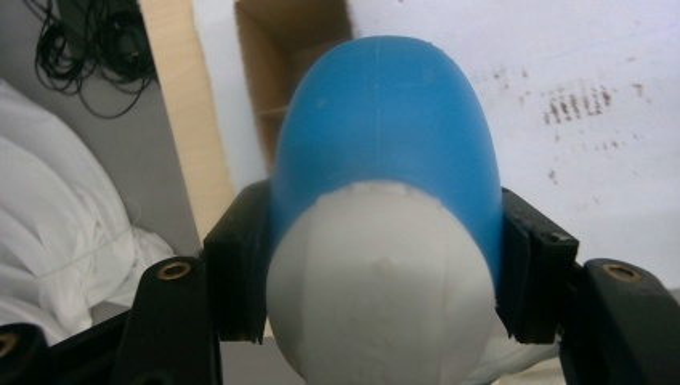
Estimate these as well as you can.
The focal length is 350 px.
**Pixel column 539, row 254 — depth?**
About 7.3cm.

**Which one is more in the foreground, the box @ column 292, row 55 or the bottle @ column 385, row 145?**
The bottle is in front.

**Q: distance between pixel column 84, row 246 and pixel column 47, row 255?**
Just about 15.4cm.

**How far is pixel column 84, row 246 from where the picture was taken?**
Maybe 129.6cm.

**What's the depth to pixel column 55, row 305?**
Maybe 134.9cm.

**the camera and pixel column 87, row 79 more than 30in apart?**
yes

